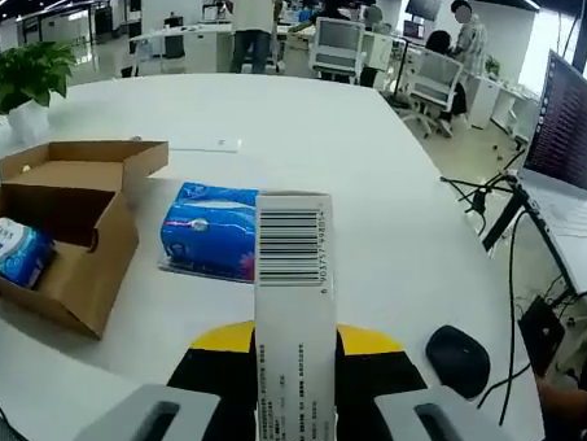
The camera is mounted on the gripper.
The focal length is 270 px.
lens-to-surface at (161, 144) distance ... 367 mm
lens-to-surface at (315, 361) distance ... 87 mm
lens-to-surface at (483, 35) distance ... 1996 mm
lens-to-surface at (412, 212) distance ... 441 mm
lens-to-surface at (503, 300) distance ... 314 mm
lens-to-surface at (296, 397) distance ... 82 mm
